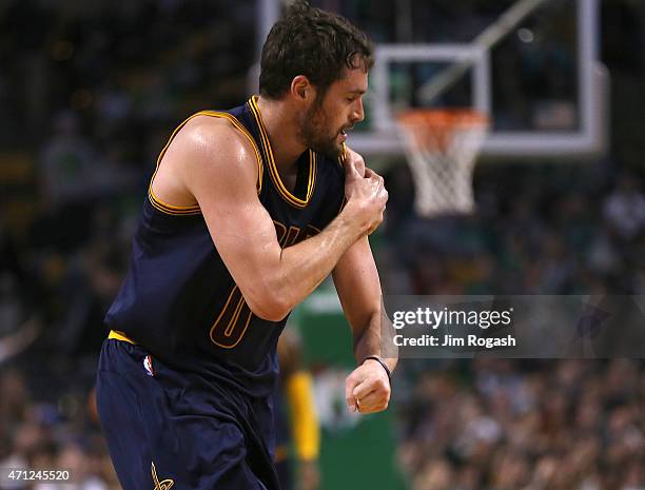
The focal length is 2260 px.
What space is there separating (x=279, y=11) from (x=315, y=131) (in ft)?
26.5

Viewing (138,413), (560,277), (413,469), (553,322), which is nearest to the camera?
(138,413)

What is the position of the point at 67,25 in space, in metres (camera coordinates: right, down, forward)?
(-3.14, -2.70, 27.91)

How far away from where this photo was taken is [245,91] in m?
26.4

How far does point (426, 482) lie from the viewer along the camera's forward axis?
17.1 meters

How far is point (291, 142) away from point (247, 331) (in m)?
0.57

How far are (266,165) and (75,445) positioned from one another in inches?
383

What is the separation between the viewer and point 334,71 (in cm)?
645

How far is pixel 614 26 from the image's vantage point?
26.4 meters

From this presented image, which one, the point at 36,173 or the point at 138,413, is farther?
the point at 36,173

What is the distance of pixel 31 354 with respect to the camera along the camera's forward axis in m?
22.4

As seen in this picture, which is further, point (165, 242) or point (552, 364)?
point (552, 364)

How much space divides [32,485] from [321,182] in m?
4.18

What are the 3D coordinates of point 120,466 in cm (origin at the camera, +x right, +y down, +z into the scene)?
(-59, 65, 662)

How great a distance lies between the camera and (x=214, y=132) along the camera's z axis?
6332mm

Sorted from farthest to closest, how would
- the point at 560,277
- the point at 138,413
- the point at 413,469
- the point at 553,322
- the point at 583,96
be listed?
the point at 560,277 → the point at 413,469 → the point at 583,96 → the point at 553,322 → the point at 138,413

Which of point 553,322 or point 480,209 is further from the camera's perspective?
point 480,209

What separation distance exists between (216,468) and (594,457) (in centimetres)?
1266

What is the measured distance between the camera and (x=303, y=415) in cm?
1343

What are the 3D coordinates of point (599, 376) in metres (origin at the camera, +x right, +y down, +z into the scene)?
(2.55, 1.22, 20.89)

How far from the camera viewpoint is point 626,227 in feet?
83.0

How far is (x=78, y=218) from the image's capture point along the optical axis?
2467 cm

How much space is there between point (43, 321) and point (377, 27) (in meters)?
9.43
